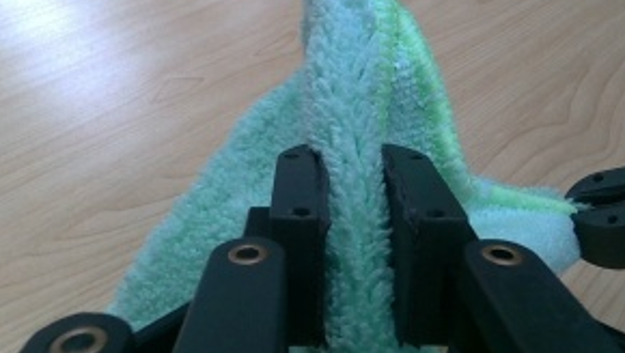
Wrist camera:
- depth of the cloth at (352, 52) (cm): 12.7
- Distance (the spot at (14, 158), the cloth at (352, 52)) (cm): 18.7
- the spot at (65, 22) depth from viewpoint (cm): 30.4
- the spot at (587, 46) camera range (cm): 31.6
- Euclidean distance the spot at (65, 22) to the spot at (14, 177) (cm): 13.1
